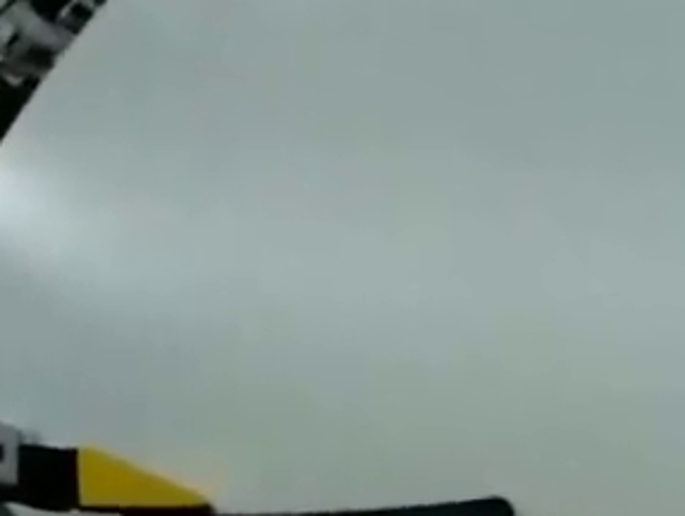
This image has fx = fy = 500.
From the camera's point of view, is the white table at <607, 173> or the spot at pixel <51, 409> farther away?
spot at pixel <51, 409>
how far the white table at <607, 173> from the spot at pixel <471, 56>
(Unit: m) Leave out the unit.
0.097
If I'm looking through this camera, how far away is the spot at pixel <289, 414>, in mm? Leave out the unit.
177
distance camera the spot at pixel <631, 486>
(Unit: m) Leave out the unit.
0.111
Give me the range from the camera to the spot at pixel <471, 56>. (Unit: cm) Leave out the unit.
22.3
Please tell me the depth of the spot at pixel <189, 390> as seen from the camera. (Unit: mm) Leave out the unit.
206
